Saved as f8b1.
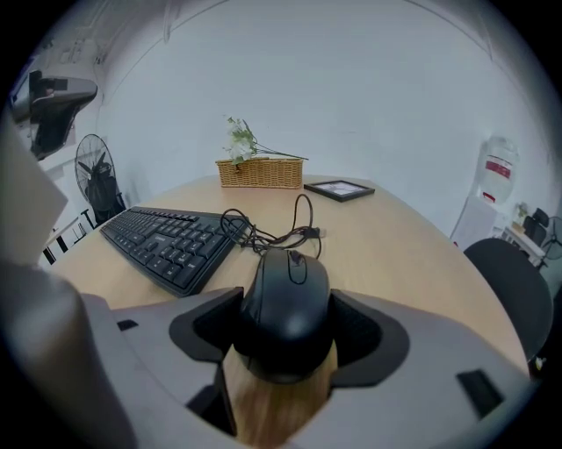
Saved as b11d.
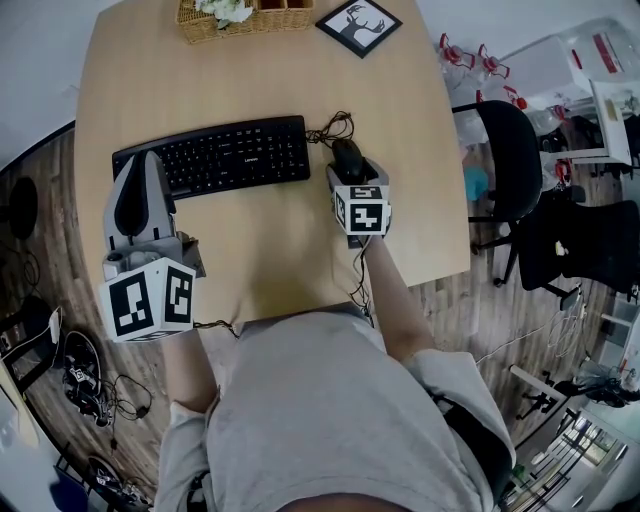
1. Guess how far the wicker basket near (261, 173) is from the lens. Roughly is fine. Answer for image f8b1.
40 cm
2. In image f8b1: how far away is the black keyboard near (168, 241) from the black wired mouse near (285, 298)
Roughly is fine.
17 cm
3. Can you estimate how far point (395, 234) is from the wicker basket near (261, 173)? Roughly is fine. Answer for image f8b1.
38 cm
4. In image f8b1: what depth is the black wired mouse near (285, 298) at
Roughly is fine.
8 cm
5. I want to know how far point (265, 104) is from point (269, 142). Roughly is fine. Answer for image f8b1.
20 cm
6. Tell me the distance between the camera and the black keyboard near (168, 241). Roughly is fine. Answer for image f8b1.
14 cm
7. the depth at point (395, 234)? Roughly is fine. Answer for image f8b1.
20 cm
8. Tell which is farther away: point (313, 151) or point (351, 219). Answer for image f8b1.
point (313, 151)
